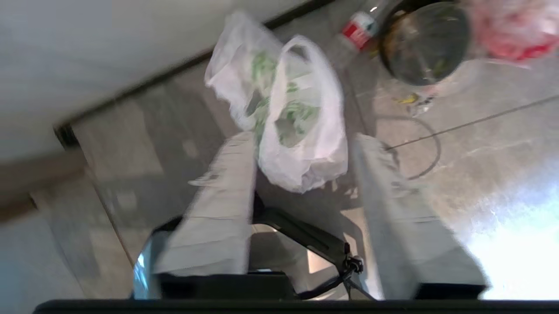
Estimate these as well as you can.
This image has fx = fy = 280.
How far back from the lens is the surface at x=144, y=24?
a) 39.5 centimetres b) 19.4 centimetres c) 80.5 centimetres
a)
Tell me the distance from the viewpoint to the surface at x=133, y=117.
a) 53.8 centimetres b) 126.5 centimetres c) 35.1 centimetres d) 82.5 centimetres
d)
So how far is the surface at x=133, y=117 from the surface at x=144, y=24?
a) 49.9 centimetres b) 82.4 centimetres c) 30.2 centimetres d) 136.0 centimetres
a)
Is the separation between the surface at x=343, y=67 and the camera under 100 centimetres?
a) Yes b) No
a)
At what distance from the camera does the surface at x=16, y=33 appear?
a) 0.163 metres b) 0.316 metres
b)
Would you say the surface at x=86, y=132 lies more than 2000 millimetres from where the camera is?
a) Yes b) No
b)
